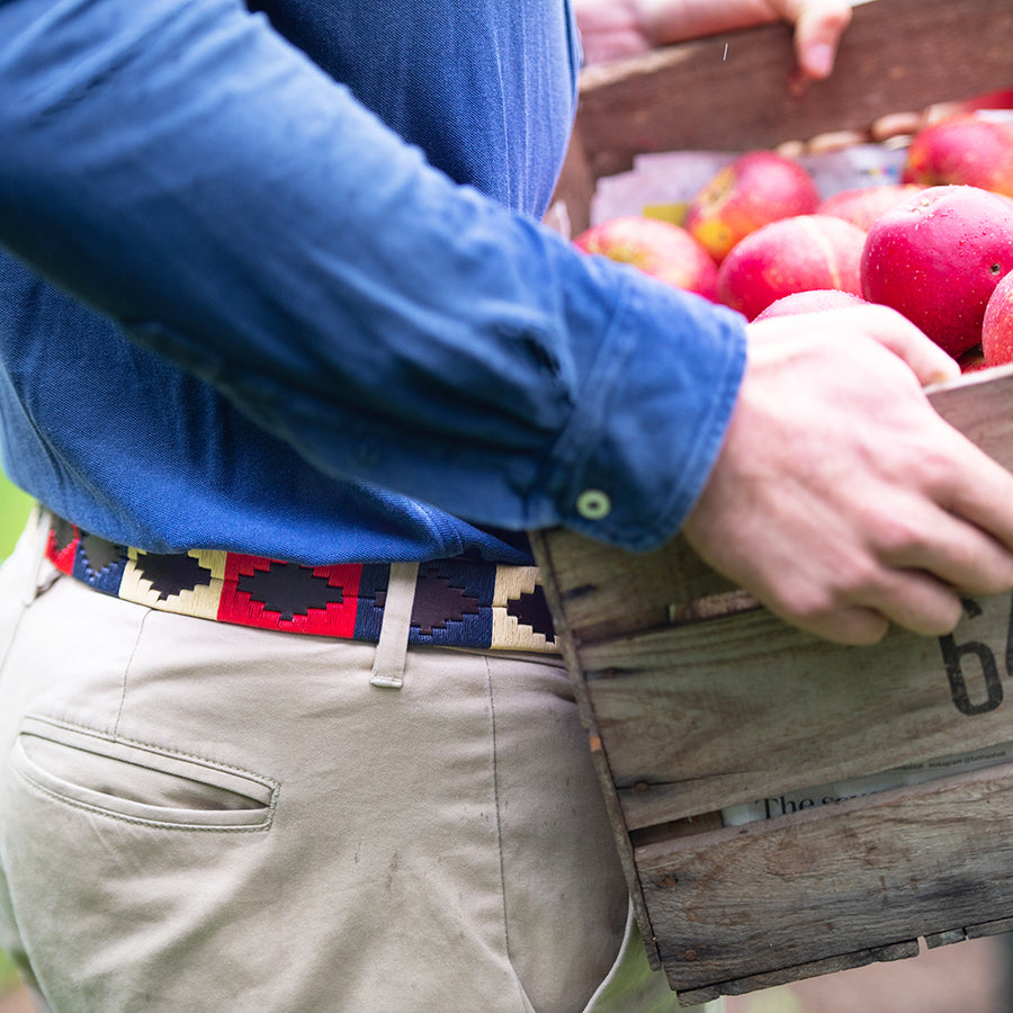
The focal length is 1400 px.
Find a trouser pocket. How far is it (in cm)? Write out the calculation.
Location: (139, 780)
Edge pixels: (12, 751), (271, 812)
Size in the image = √((271 - 12)² + (812 - 751)²) = 266 px
Real size ≈ 10.9 cm
Depth = focal length × real size / size in the image = 1400 × 10.9 / 266 = 57.4 cm
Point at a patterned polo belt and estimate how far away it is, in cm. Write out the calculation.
Location: (314, 594)
Edge pixels: (48, 558), (548, 617)
Size in the image = √((548 - 48)² + (617 - 558)²) = 503 px
Real size ≈ 21.1 cm
Depth = focal length × real size / size in the image = 1400 × 21.1 / 503 = 58.7 cm
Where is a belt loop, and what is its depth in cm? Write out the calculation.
Location: (395, 626)
Edge pixels: (385, 687), (405, 563)
Size in the image = √((405 - 385)² + (687 - 563)²) = 126 px
Real size ≈ 5.2 cm
Depth = focal length × real size / size in the image = 1400 × 5.2 / 126 = 57.8 cm
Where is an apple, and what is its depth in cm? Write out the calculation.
Location: (654, 251)
Edge pixels: (586, 229), (716, 275)
Size in the image = √((716 - 586)² + (275 - 229)²) = 138 px
Real size ≈ 8.7 cm
Depth = focal length × real size / size in the image = 1400 × 8.7 / 138 = 88.3 cm
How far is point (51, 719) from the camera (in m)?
0.590
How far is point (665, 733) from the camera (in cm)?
52.1
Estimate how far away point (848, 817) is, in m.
0.535
